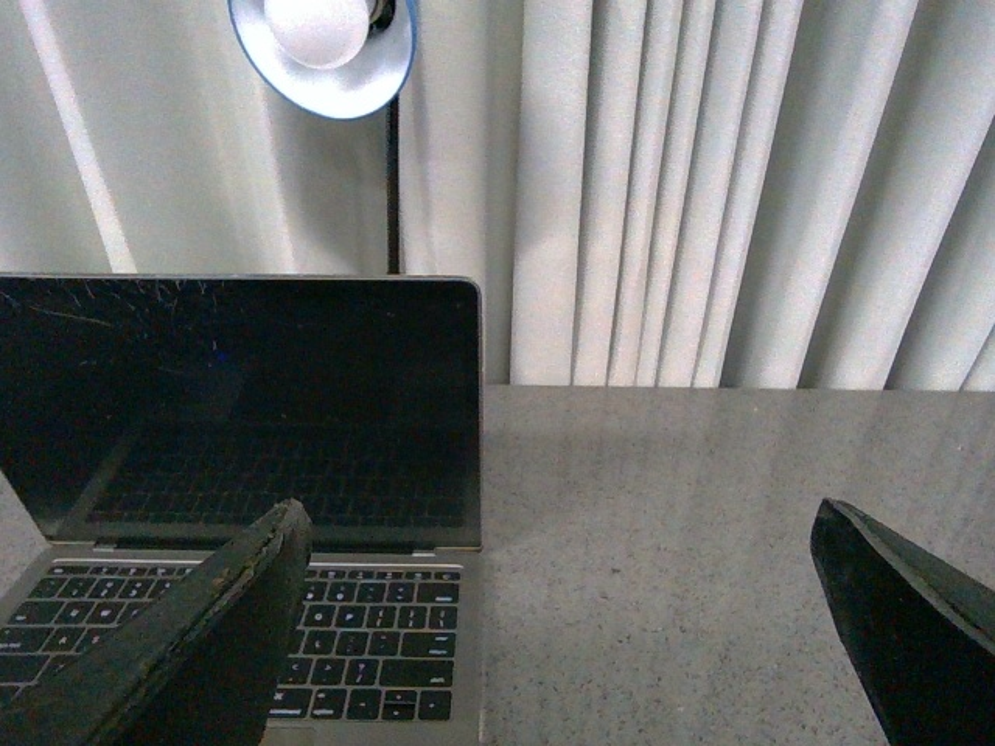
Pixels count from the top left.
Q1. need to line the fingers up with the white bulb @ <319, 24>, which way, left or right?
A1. Left

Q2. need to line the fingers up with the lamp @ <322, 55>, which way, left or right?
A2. Left

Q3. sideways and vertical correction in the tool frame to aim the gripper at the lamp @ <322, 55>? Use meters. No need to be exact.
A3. Left 0.11 m, then up 0.05 m

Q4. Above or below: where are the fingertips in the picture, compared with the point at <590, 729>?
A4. Above

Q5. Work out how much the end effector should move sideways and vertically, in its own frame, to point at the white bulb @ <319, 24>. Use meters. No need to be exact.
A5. Left 0.11 m, then up 0.07 m

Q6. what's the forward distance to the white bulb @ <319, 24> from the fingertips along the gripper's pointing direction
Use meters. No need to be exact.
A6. About 0.33 m

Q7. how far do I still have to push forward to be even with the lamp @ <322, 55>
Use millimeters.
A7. About 330 mm

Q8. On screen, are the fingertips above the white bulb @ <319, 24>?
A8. No

